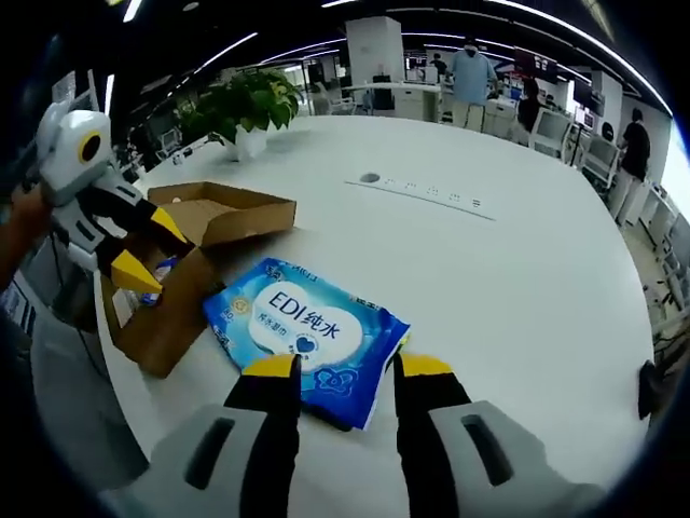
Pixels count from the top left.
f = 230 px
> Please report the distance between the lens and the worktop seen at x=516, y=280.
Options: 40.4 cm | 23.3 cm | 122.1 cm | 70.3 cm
23.3 cm
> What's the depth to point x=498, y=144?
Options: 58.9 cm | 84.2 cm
58.9 cm
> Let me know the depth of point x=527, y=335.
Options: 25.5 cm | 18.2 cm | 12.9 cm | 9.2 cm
18.2 cm
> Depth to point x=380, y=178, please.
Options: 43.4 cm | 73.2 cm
43.4 cm
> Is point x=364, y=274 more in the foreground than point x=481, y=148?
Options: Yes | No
Yes
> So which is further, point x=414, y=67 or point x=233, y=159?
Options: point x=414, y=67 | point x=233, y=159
point x=414, y=67
